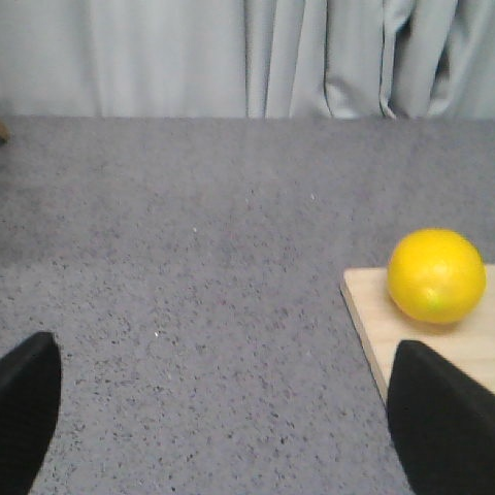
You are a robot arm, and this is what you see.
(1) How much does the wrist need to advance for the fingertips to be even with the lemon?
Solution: approx. 0.215 meters
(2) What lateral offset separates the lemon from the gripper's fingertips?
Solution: right by 0.144 meters
